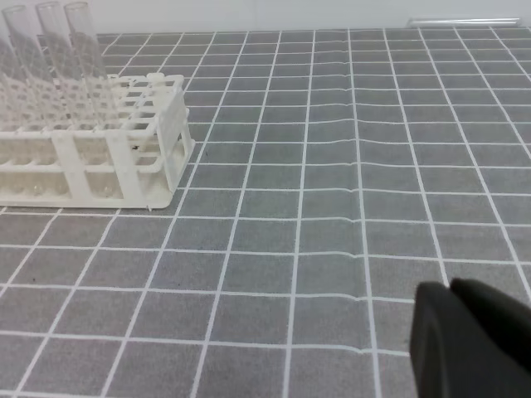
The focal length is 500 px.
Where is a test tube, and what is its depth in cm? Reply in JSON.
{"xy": [54, 41], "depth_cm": 34.6}
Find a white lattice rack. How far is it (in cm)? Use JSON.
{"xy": [128, 166], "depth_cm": 37.2}
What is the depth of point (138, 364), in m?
0.28
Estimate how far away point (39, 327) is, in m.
0.31
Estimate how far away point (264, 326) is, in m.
0.30
